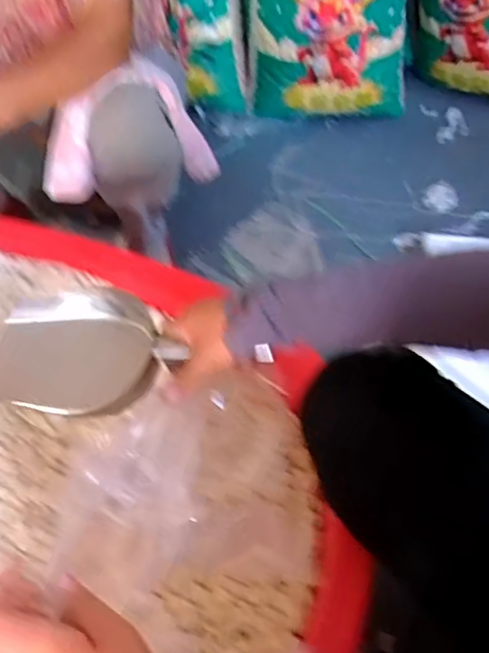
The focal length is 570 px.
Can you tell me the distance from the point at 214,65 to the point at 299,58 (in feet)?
0.590

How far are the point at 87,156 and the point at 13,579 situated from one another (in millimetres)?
541

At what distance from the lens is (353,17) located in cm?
104.1

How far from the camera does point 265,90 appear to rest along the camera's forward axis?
47.13 inches

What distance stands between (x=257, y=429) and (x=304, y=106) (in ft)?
2.603

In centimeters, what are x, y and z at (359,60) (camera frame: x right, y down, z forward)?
(23.3, -53.6, 109.6)

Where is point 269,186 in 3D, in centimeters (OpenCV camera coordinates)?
(5.2, -29.2, 115.9)

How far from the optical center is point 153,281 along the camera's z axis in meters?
0.786

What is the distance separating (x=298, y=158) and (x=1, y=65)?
59.3 cm

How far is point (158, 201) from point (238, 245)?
0.229 meters

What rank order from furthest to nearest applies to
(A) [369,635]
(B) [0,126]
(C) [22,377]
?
(A) [369,635], (B) [0,126], (C) [22,377]

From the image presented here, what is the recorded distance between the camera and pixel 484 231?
1.043 metres

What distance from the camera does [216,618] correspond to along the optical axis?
0.614 m

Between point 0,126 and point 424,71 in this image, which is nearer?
point 0,126

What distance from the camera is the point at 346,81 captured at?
44.68 inches

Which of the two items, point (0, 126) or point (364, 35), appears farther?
point (364, 35)

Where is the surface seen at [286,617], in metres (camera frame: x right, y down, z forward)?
(0.042, 0.280, 0.585)

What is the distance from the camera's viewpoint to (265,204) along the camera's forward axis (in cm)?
113.0

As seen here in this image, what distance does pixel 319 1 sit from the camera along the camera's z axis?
1014 millimetres

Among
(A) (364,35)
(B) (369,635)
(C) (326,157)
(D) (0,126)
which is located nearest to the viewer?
(D) (0,126)

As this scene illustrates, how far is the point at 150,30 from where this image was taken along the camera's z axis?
0.910 m

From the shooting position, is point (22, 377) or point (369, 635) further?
point (369, 635)

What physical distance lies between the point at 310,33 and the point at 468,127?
0.406 m
